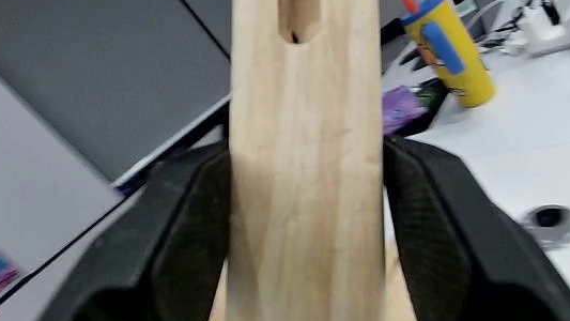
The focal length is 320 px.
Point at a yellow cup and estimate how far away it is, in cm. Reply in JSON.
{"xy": [444, 40], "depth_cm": 52.5}
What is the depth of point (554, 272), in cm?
4.9
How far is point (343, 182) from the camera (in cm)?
8.0
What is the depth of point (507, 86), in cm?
59.6
